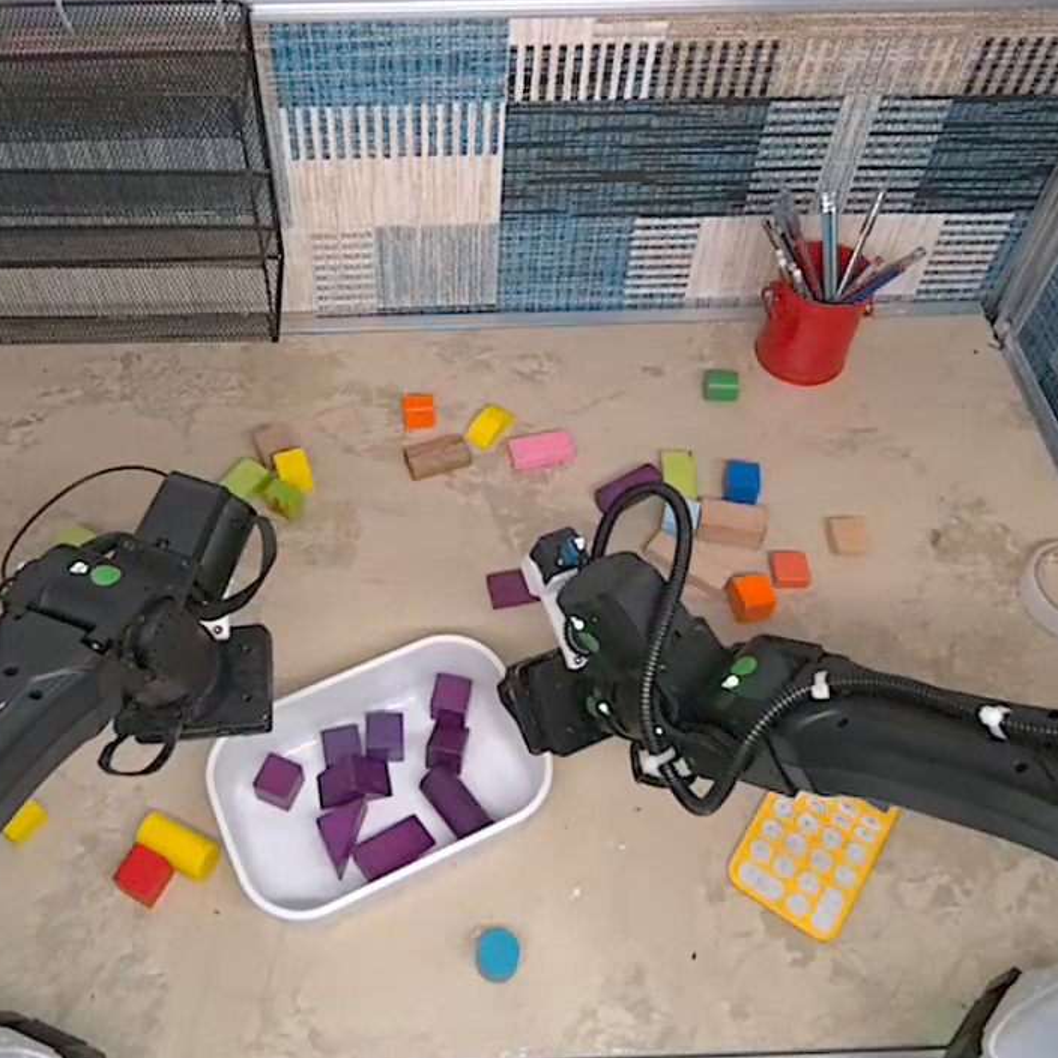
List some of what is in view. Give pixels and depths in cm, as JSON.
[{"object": "small purple cube", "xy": [277, 782], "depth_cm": 89.6}, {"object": "blue round block", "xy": [499, 953], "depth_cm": 81.3}, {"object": "brown wooden brick", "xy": [435, 454], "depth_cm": 110.6}, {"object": "red cube block", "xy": [145, 875], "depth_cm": 85.9}, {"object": "yellow cylinder block", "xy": [190, 852], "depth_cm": 86.0}, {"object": "red pen cup", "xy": [806, 343], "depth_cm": 116.8}]
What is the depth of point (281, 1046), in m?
0.794
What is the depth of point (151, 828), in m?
0.866
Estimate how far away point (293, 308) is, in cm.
125.4
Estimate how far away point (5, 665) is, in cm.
53.4
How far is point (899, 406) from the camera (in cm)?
115.6
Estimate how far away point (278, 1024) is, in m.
0.804
